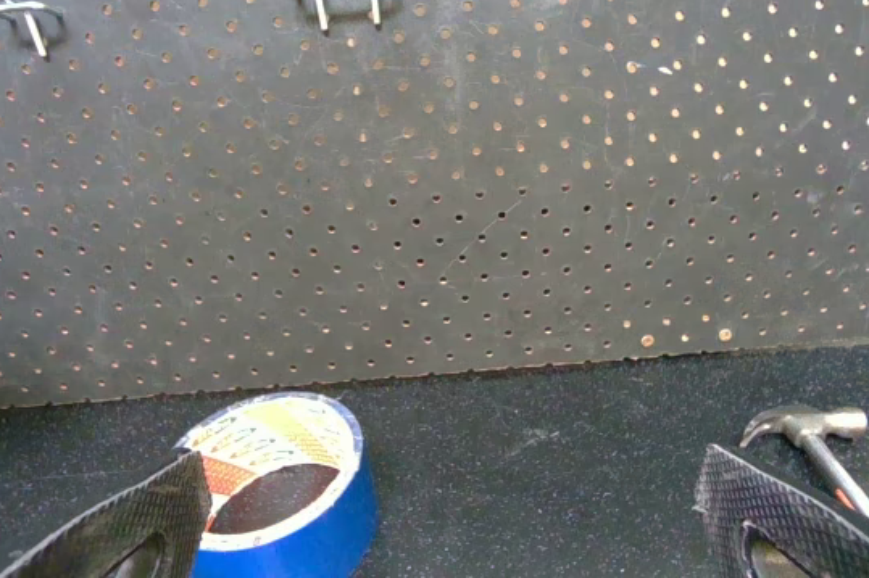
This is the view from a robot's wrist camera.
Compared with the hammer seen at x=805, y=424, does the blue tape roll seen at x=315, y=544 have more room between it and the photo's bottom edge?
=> no
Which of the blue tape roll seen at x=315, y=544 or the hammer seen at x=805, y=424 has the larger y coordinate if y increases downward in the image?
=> the blue tape roll
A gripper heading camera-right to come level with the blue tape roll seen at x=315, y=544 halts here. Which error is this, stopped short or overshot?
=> overshot
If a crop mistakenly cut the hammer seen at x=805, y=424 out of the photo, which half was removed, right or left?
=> right
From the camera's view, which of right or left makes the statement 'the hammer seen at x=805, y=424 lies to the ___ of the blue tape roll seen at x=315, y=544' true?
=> right
